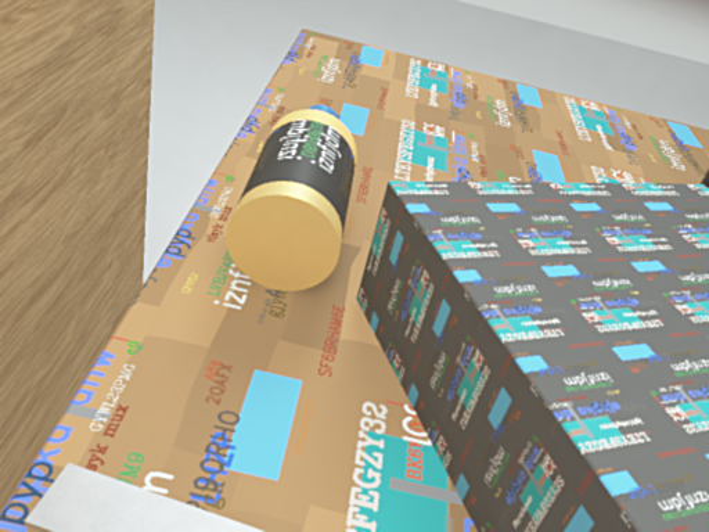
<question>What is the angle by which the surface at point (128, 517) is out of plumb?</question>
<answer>90 deg</answer>
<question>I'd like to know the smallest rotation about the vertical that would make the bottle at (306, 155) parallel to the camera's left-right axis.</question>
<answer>85 deg</answer>
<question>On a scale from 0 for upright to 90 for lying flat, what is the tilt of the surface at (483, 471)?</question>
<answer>0 deg</answer>
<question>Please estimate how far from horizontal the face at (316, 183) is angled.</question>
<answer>20 deg</answer>
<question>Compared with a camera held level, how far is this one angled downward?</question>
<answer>35 deg</answer>
